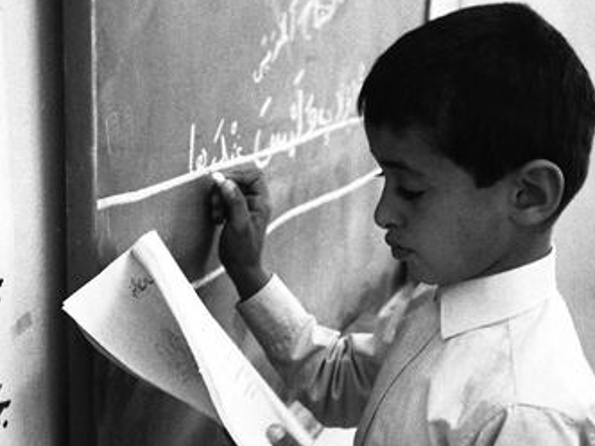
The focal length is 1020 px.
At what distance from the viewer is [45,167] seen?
0.77m

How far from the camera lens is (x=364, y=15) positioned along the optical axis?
1446mm

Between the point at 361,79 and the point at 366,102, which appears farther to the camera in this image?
the point at 361,79

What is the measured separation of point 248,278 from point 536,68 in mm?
361

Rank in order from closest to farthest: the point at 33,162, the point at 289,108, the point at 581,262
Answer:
the point at 33,162
the point at 289,108
the point at 581,262

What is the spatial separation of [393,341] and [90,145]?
459 millimetres

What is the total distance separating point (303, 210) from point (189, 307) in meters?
0.52

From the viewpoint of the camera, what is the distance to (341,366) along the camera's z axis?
1.18 metres

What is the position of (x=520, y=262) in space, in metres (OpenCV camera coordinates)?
(0.21, 0.04, 0.97)

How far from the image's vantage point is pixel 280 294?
1097 millimetres

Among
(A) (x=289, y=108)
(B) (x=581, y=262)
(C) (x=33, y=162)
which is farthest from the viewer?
(B) (x=581, y=262)

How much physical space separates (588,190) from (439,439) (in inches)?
66.0

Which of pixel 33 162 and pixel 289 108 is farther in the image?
pixel 289 108

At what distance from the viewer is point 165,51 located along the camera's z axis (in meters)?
0.88

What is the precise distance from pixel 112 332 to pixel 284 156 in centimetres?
49

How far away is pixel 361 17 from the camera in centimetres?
143

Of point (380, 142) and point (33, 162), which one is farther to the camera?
point (380, 142)

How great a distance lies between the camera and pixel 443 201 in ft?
2.99

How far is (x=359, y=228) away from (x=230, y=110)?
565mm

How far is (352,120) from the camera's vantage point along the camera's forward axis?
1.45m

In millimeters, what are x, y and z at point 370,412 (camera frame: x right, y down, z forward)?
(73, 191, 1022)

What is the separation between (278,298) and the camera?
1.09 meters

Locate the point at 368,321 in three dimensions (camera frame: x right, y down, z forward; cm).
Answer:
(11, 16, 167)
